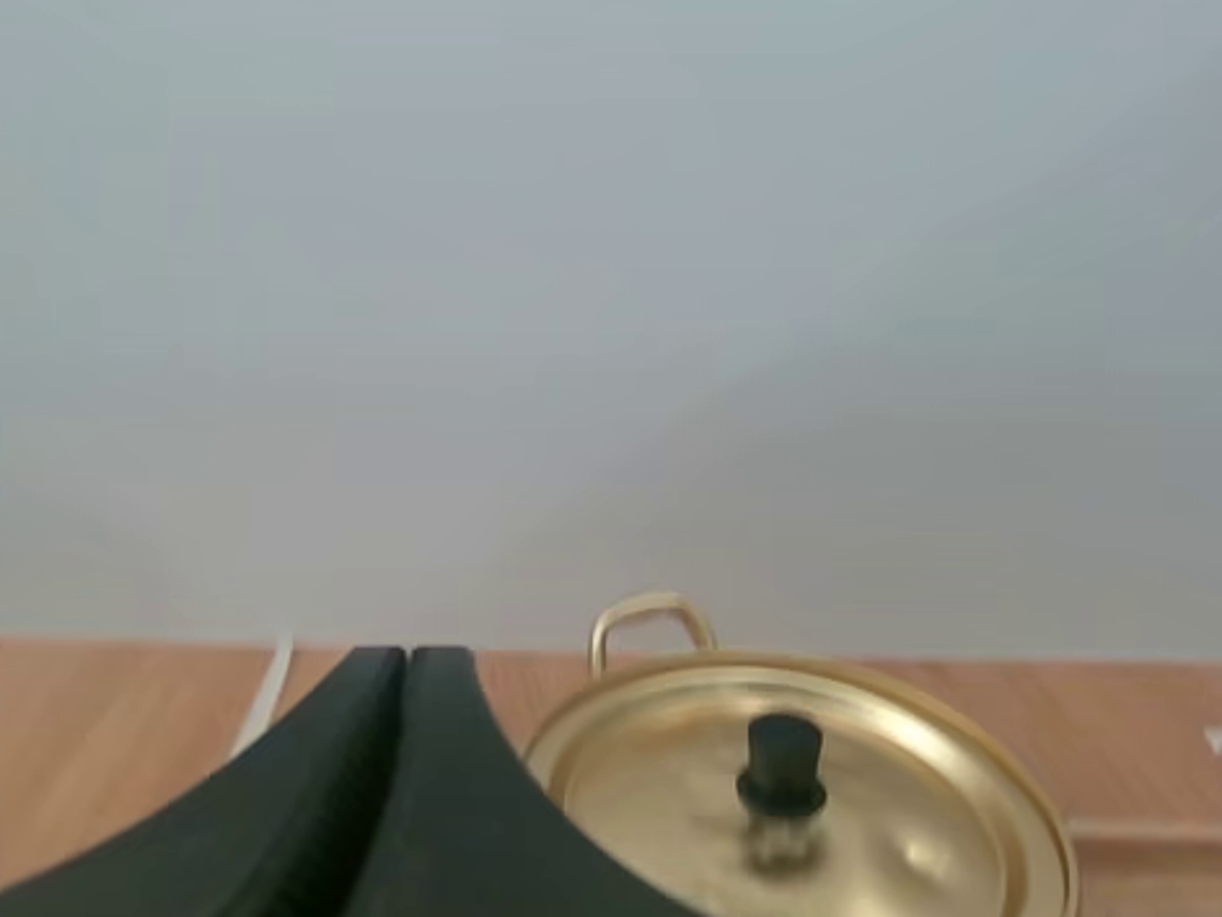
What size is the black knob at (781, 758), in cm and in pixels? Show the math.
Physical size: about 3.1 cm
Edges: (781, 713), (781, 817)
Size in the image = 817 - 713 = 104 px
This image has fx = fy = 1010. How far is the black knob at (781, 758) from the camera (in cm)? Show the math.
Distance from the camera = focal length * physical size / size in the image = 1010 * 3.1 / 104 = 30.1 cm
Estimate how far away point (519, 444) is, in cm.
49.2
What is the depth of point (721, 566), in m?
0.511
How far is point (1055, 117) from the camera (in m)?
0.426
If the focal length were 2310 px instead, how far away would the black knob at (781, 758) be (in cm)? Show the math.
Distance from the camera = focal length * physical size / size in the image = 2310 * 3.1 / 104 = 68.9 cm
